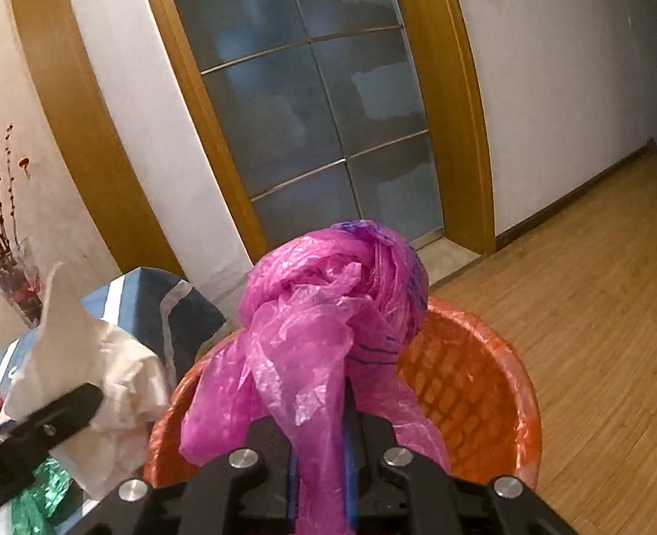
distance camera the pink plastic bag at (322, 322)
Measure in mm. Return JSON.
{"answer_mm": 107}
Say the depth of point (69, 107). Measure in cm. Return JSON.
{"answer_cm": 67.5}
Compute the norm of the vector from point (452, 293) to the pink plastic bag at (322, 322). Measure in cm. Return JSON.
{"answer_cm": 143.4}
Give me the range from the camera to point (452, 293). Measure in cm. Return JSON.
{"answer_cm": 144.1}
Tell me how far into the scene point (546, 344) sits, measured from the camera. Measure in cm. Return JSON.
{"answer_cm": 106.5}
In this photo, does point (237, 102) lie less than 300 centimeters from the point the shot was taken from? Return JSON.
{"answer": true}
